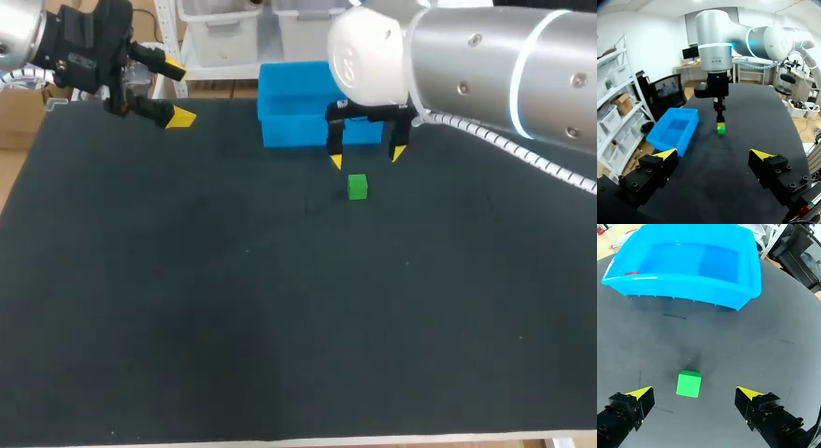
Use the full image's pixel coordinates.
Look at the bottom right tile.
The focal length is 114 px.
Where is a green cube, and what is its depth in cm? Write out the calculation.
Pixel: (688, 384)
Opposite edges: (677, 381), (700, 385)
Apparent size = √((700 − 677)² + (385 − 381)²) = 23 px
Physical size ≈ 2.9 cm
Distance = focal length × physical size ÷ apparent size = 114 × 2.9 ÷ 23 = 14.4 cm
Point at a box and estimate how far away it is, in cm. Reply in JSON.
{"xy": [685, 277], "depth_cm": 10.0}
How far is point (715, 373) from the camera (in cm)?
16.7
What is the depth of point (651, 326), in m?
0.17
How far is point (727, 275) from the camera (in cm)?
16.3
